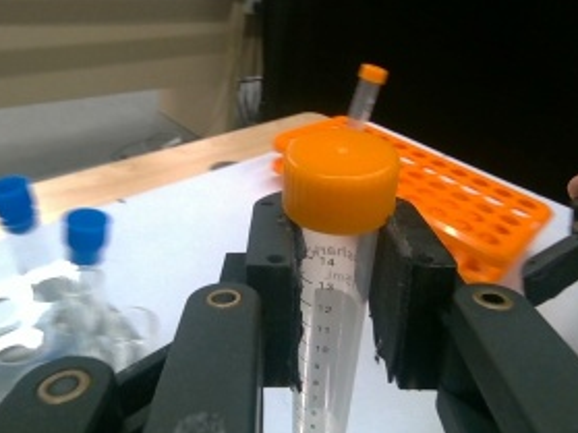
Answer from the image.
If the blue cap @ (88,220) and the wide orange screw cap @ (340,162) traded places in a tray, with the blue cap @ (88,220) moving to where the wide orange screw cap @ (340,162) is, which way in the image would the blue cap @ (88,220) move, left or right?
right

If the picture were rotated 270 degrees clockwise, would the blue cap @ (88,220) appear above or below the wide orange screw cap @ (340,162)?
below

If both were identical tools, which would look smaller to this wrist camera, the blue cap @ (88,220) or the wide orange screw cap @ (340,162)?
the blue cap

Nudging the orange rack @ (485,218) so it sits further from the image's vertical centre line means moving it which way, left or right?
right

